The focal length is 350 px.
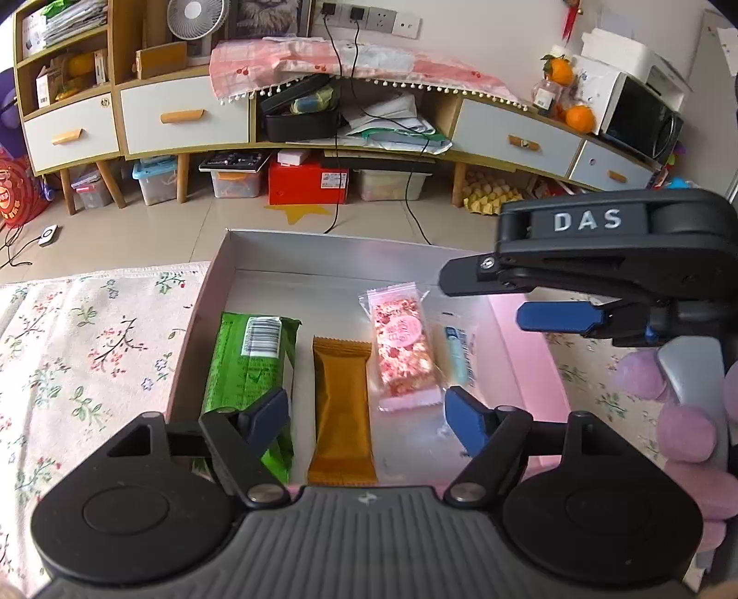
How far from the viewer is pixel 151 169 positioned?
80.2cm

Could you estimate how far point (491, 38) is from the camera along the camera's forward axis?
32.45 inches

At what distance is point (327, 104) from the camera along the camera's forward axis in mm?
732

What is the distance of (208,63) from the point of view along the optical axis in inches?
25.51

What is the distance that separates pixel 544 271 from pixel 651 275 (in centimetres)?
3.7

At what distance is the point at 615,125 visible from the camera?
2.580ft

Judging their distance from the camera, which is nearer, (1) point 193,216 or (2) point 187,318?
(2) point 187,318

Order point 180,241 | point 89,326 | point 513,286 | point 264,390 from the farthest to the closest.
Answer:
point 180,241
point 89,326
point 264,390
point 513,286

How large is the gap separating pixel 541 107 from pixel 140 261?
1.223 meters

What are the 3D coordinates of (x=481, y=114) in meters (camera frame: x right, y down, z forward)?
(0.322, -0.553, 0.801)

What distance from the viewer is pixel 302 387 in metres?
0.229

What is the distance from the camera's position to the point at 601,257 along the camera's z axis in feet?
0.264

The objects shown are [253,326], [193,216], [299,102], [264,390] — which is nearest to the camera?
[264,390]

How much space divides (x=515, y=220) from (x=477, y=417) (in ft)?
0.214

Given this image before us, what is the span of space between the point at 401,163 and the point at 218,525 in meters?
0.984

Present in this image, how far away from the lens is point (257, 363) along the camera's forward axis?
185mm

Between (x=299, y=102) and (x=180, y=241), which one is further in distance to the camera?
(x=180, y=241)

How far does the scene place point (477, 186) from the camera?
1.126 m

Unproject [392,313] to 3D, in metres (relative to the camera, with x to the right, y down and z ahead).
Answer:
(0.020, 0.000, 0.252)

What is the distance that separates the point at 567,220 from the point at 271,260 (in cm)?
24.6

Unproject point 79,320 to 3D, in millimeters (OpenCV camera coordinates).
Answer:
(-251, 6, 223)

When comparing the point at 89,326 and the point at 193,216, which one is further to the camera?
the point at 193,216

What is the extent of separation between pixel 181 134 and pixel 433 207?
2.583 feet
